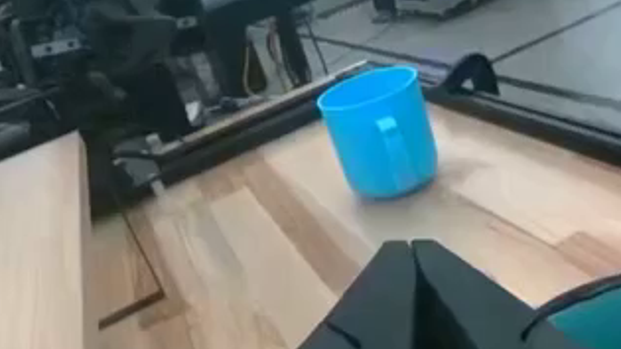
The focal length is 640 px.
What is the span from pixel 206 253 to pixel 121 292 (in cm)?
7.6

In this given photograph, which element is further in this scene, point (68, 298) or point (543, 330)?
point (68, 298)

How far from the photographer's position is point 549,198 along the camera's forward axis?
450 mm

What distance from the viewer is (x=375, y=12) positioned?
5.574m

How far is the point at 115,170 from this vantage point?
2.428 feet

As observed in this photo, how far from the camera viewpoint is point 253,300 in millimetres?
465

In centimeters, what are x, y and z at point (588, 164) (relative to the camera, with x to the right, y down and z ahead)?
(20.9, -0.7, 46.9)

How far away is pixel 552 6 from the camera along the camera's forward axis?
3.975m

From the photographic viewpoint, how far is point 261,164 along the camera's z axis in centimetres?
70.5

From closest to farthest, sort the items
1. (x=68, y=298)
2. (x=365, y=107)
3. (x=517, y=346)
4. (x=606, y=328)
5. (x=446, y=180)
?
1. (x=517, y=346)
2. (x=606, y=328)
3. (x=68, y=298)
4. (x=365, y=107)
5. (x=446, y=180)

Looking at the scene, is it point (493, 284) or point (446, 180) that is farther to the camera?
point (446, 180)

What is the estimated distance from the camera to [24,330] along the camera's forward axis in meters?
0.217

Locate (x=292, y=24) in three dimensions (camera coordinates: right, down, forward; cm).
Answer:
(-3.8, -33.8, 143.6)

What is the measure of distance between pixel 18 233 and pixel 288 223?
0.894 feet

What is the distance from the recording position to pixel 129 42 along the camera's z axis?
570 millimetres

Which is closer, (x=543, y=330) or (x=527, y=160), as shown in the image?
(x=543, y=330)

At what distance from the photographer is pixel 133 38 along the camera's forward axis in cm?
56.9

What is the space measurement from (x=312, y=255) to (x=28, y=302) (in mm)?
280

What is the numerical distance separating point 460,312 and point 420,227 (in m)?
0.403

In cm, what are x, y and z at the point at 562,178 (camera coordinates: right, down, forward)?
(18.8, 0.3, 46.6)

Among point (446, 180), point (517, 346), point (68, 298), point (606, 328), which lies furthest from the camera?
point (446, 180)

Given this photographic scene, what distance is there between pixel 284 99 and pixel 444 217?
0.434 m

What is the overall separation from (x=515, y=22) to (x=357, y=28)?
161.8 centimetres
